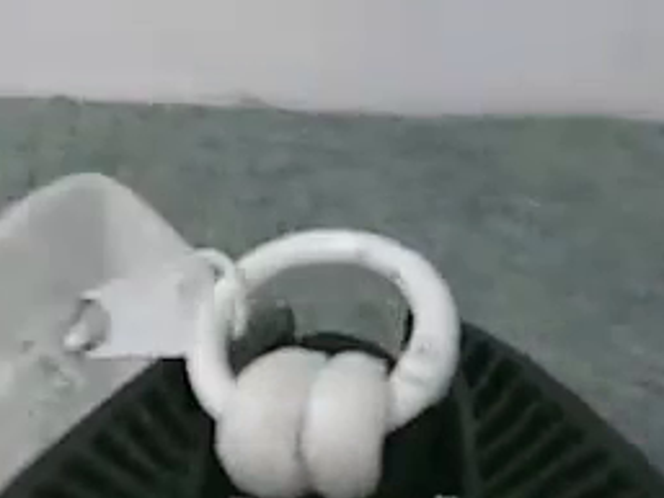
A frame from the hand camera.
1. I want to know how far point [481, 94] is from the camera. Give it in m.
Approximately 0.423 m.
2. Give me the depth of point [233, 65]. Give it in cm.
It's about 41.6 cm away.
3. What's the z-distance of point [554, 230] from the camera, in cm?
The camera is 39.7 cm from point [554, 230].
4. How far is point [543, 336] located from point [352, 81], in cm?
It comes to 12.0 cm.
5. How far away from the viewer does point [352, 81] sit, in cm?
42.0 cm.
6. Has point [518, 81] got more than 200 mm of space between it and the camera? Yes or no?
yes
